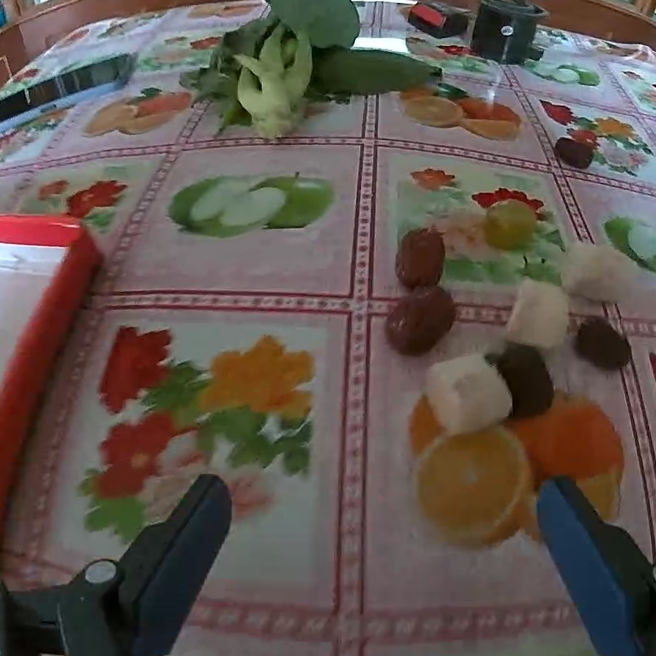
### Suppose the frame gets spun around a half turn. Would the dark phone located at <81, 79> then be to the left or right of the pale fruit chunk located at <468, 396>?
Right.

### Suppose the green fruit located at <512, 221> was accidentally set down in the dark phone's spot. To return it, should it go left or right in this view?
Right.

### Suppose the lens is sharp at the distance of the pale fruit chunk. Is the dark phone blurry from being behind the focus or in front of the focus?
Behind the focus.

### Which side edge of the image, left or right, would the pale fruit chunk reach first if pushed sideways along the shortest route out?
Right.

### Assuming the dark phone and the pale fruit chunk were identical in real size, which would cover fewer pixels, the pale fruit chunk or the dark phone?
The dark phone.

